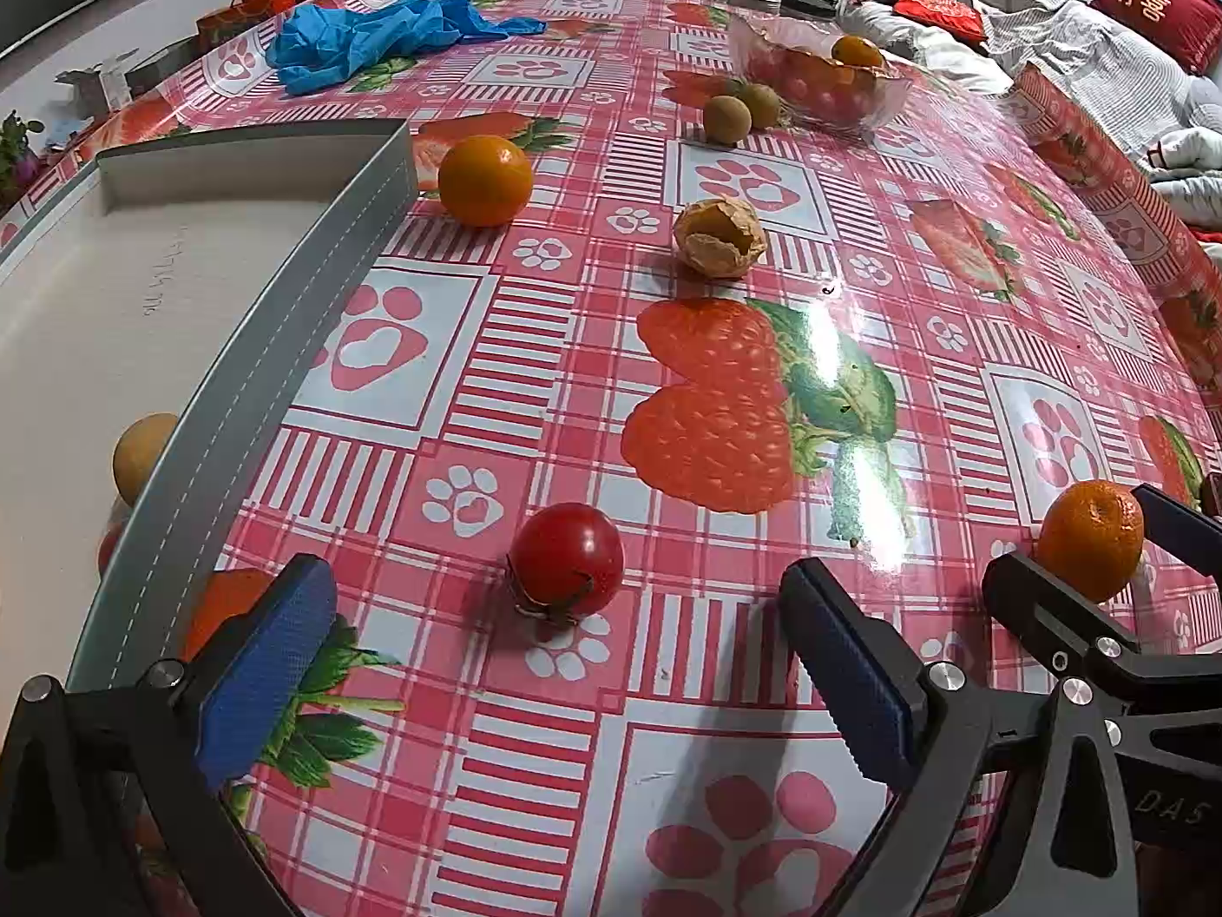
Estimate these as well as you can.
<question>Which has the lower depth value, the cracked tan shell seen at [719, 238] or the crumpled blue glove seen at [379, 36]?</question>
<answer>the cracked tan shell</answer>
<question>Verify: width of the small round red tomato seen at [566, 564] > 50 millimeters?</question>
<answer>no</answer>
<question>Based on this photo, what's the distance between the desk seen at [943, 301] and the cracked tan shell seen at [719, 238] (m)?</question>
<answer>~0.108 meters</answer>
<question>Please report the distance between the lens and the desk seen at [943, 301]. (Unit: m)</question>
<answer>~0.175 meters</answer>
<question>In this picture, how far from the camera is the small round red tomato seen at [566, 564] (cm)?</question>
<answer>~9.6 centimeters</answer>
